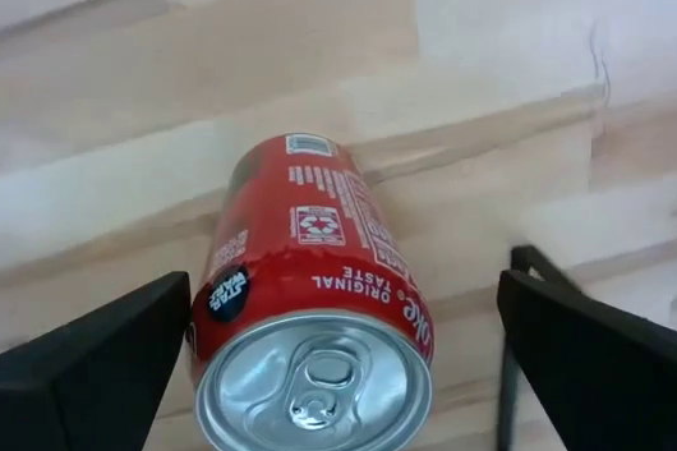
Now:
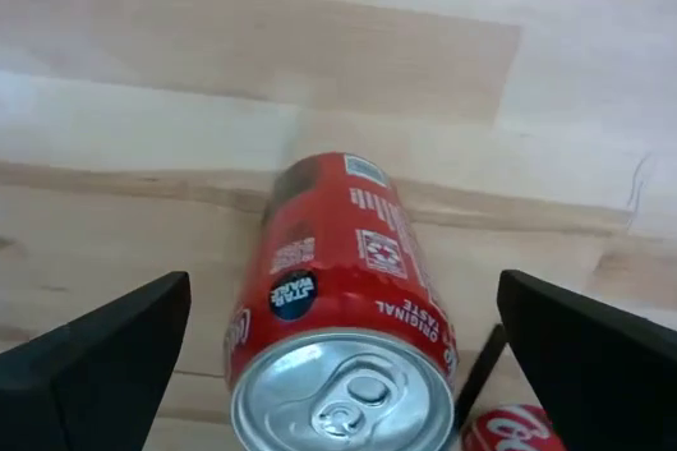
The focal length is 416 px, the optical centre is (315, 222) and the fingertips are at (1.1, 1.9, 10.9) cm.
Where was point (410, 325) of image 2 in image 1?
[354, 293]
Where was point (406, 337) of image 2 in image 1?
[354, 307]
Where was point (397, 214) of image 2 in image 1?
[343, 179]
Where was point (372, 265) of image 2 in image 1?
[304, 240]
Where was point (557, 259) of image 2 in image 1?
[547, 163]
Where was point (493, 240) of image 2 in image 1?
[472, 169]
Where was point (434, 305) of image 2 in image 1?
[382, 264]
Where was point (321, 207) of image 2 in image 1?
[256, 196]
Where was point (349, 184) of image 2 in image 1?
[288, 164]
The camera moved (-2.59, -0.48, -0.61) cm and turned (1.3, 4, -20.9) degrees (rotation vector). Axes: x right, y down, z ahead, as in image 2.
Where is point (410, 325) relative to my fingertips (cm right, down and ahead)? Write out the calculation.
In image 1: (354, 293)
Lens distortion: small
Corrected for the turn = (354, 293) rotated by (-1.3, -4, 20.9) degrees = (296, 306)
Parallax in x = 296 - 410 = -114 px
Pixels from centre = 296 - 315 = -19 px
Depth = (focal length · move right - pixels from centre · move ahead) / parallax = (416 · (-2.59) - (-19) · (-0.61)) / (-114) = (-1077.44 - 11.59) / (-114) = -1089.03 / (-114) = 9.6 cm
Right of the camera = (x - centre x) · depth / focal length = (410 - 315) · 9.6 / 416 = 2.2 cm
Down from the camera = (y - centre y) · depth / focal length = (325 - 222) · 9.6 / 416 = 2.4 cm
Offset = (right, down, depth) - fingertips = (2.2, 2.4, 9.6) - (1.1, 1.9, 10.9) = (1.1, 0.5, -1.3) cm
Would closing now pinch that exact spot? yes
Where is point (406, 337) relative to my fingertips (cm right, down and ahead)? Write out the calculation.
In image 1: (354, 307)
Lens distortion: small
Corrected for the turn = (354, 307) rotated by (-1.3, -4, 20.9) degrees = (291, 320)
Parallax in x = 291 - 406 = -115 px
Pixels from centre = 291 - 315 = -24 px
Depth = (focal length · move right - pixels from centre · move ahead) / parallax = (416 · (-2.59) - (-24) · (-0.61)) / (-115) = (-1077.44 - 14.64) / (-115) = -1092.08 / (-115) = 9.5 cm
Right of the camera = (x - centre x) · depth / focal length = (406 - 315) · 9.5 / 416 = 2.1 cm
Down from the camera = (y - centre y) · depth / focal length = (337 - 222) · 9.5 / 416 = 2.6 cm
Offset = (right, down, depth) - fingertips = (2.1, 2.6, 9.5) - (1.1, 1.9, 10.9) = (1.0, 0.7, -1.4) cm
Would closing now pinch that exact spot? yes
